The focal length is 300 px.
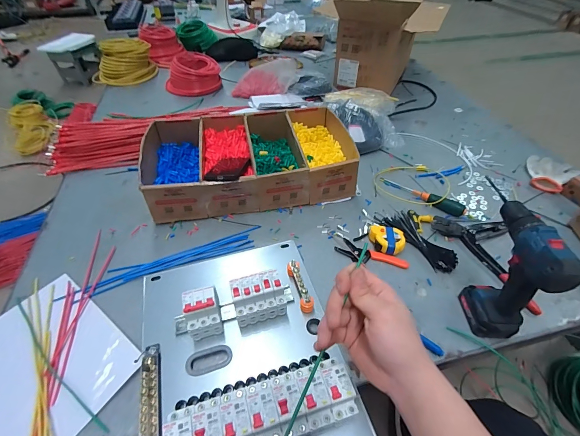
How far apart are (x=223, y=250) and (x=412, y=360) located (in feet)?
1.61

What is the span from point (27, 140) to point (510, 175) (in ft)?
7.89

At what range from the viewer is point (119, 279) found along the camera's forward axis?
62.5 centimetres

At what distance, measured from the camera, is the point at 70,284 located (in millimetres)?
608

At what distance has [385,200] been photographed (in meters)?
0.81

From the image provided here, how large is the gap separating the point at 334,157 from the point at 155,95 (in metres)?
0.91

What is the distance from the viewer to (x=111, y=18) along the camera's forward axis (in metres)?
2.01

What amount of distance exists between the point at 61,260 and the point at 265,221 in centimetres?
45.8

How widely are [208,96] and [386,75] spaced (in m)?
0.75

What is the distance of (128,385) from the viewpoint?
0.48m

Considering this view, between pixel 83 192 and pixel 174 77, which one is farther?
pixel 174 77

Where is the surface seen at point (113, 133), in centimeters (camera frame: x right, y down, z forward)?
(-59.1, -28.0, 99.1)

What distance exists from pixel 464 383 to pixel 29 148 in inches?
95.97

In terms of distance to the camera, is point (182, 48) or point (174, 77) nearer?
point (174, 77)

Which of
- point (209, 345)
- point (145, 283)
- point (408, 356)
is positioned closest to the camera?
point (408, 356)

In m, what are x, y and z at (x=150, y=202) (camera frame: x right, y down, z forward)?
(-0.321, -0.036, 0.680)

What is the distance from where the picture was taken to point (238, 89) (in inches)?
50.51

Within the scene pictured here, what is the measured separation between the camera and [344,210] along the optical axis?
776mm

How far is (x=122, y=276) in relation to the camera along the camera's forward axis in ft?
2.08

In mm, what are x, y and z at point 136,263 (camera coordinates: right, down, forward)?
(-342, 101, 659)

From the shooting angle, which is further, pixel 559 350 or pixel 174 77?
pixel 174 77

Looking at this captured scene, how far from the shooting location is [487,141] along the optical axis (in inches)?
40.97

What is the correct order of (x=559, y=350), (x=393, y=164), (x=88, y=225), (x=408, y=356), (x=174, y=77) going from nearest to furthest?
(x=408, y=356)
(x=88, y=225)
(x=393, y=164)
(x=559, y=350)
(x=174, y=77)
